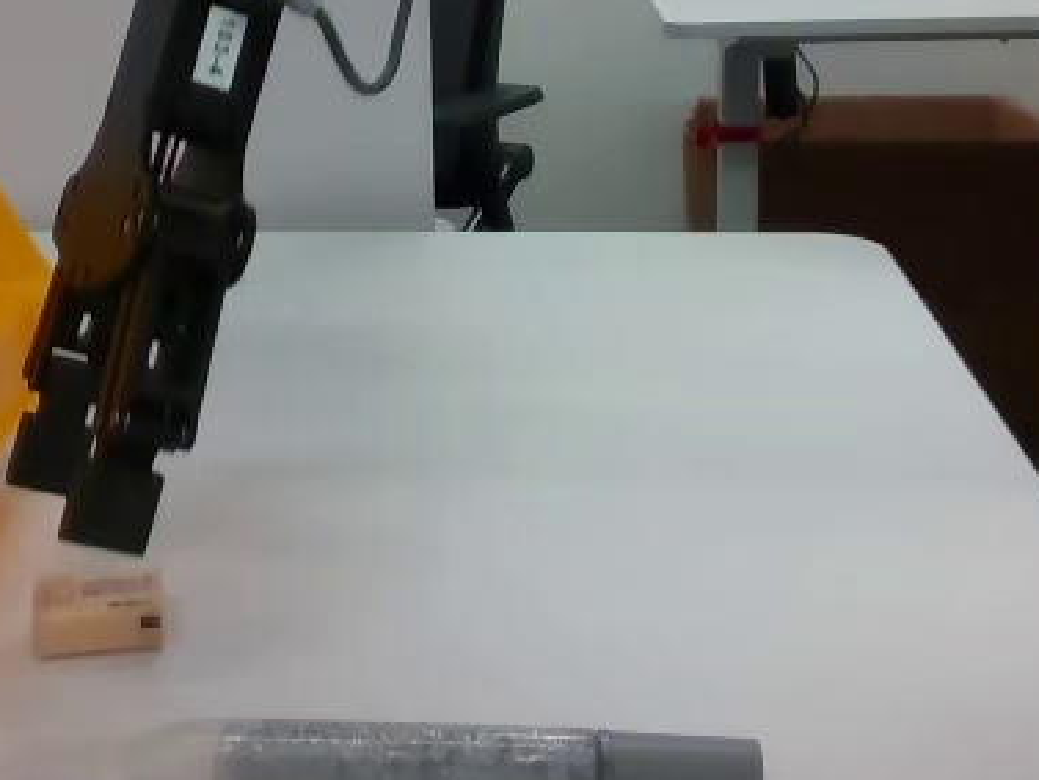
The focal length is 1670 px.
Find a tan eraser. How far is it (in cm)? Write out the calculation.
Location: (100, 607)
Opposite edges: (35, 618), (164, 610)
Size in pixels = sqrt((164 - 35)^2 + (618 - 610)^2) = 129 px
True size: about 3.1 cm
Depth = focal length * true size / size in pixels = 1670 * 3.1 / 129 = 40.1 cm
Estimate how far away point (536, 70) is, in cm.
278.7
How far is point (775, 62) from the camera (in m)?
2.32
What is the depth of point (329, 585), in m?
0.45
